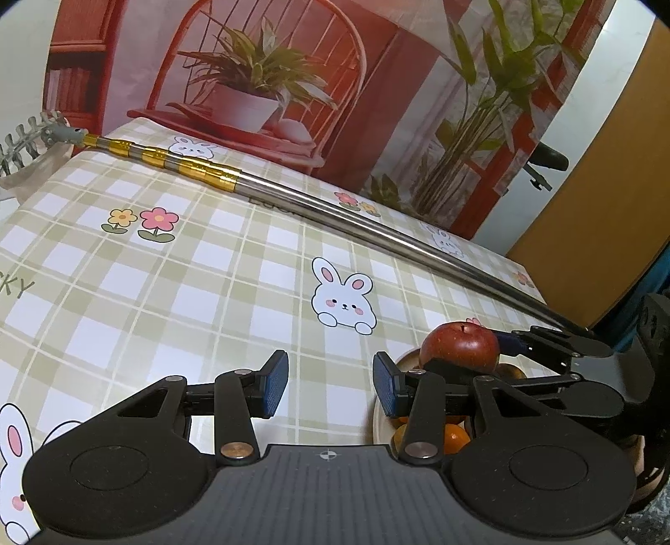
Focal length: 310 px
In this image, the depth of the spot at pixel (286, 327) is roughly 26.4 cm.
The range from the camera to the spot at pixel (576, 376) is 15.6 cm.
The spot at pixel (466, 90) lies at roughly 56.9 cm from the camera.
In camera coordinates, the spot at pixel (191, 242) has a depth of 28.3 cm.
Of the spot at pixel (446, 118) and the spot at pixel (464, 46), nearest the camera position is the spot at pixel (464, 46).
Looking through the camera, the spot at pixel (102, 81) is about 42.9 cm away.
